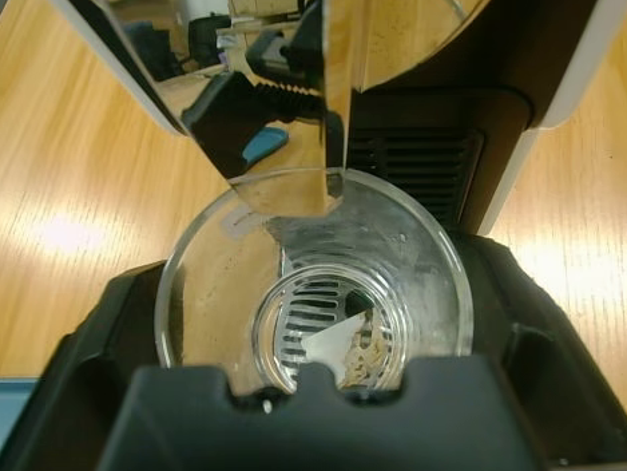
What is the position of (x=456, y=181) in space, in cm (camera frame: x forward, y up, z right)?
(11.4, 1.5, 4.0)

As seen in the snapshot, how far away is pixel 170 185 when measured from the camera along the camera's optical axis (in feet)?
0.84

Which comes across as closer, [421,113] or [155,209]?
[421,113]

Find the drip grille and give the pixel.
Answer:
[322,328]

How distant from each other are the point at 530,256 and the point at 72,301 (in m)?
0.26

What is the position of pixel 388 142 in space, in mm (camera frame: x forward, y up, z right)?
(103, 23, 19)

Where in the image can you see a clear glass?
(317,291)

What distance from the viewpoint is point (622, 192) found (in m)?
0.20

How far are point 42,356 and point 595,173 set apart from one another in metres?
0.32

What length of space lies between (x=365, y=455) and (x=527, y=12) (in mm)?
72

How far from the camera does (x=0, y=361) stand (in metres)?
0.23

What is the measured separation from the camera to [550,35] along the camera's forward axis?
0.07 m

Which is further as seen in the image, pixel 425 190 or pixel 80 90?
pixel 80 90

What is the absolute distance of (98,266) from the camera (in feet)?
0.80

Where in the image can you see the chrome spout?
(322,82)

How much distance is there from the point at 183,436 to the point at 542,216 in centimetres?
20.1

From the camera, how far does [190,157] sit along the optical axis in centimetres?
26.2

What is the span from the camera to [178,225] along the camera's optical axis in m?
0.24

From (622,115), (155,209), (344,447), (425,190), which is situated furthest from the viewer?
(155,209)

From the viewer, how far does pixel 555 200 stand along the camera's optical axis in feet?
0.66
